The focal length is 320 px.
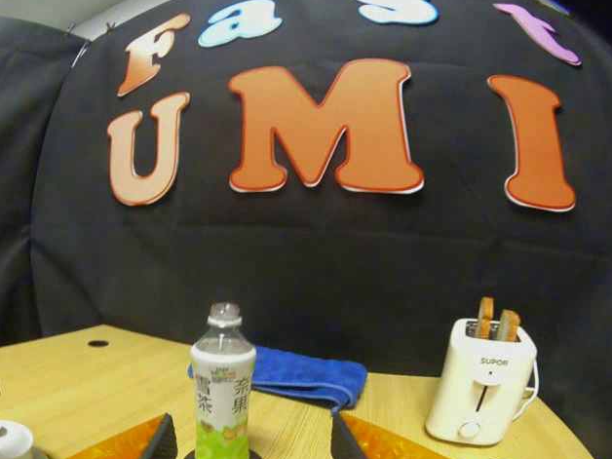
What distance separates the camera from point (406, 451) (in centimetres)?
9.3

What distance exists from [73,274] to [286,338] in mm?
700

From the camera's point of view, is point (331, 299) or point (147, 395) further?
point (331, 299)

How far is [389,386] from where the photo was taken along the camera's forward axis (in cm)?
49.4

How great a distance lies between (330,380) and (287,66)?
2.481 ft

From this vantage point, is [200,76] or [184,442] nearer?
[184,442]

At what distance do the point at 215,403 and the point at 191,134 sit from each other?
2.252 feet

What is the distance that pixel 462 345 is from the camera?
33.5 cm

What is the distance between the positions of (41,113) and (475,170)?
1409 mm

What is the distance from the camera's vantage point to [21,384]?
11.54 inches

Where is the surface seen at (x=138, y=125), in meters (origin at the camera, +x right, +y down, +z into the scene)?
(-0.445, -0.358, 0.753)

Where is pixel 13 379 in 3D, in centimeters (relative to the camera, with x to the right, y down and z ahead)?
(-49.9, 27.0, 29.7)

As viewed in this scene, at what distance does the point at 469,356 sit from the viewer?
319mm

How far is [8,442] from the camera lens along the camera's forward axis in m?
0.117

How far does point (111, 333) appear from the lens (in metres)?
0.654

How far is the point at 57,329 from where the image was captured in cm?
75.1

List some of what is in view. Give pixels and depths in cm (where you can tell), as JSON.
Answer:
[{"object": "lidded teacup", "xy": [3, 444]}, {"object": "bottle", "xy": [221, 394], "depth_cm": 22.1}, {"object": "toaster", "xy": [482, 392], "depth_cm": 29.5}]

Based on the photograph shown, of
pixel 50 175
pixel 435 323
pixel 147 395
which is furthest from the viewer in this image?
pixel 50 175
